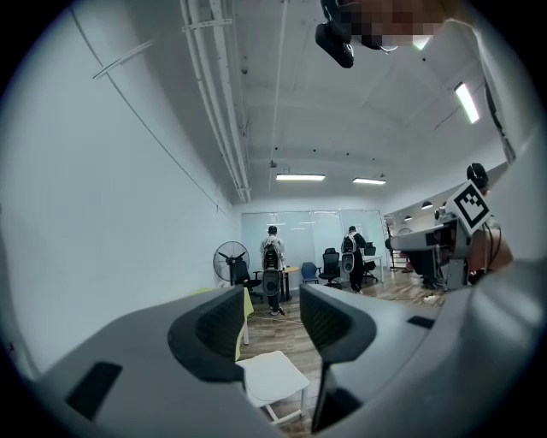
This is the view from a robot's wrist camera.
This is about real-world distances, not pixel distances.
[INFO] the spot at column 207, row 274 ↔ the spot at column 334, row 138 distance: 4.26m
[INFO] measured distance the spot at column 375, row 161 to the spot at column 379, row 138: 1.11m
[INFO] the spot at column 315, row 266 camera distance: 3.71m
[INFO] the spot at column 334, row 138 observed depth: 2.95m
